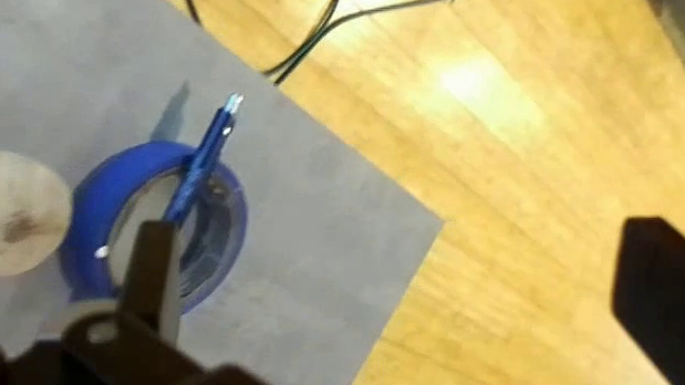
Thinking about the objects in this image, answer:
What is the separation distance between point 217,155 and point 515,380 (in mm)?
2074

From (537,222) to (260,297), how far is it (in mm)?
1726

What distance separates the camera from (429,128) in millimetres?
1735

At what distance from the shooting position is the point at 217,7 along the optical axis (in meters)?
1.26

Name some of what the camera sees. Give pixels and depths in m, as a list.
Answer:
- tape [100,208]: 0.397 m
- pen [201,165]: 0.432 m

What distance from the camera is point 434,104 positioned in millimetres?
1711

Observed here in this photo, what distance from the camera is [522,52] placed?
1.86 m

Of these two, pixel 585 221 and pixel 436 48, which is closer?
pixel 436 48

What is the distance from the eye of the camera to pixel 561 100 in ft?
6.66

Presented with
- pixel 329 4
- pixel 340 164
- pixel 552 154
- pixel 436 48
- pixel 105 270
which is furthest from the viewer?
pixel 552 154

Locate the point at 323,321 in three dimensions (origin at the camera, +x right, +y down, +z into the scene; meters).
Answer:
(-0.014, 0.087, 0.559)

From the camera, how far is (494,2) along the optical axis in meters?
1.73

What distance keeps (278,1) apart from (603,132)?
1185mm

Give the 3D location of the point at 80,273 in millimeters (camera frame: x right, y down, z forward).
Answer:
(-135, 42, 408)

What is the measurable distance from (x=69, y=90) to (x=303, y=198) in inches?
6.95

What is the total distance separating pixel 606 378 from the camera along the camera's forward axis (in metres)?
2.72

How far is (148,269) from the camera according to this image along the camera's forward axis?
0.13 m
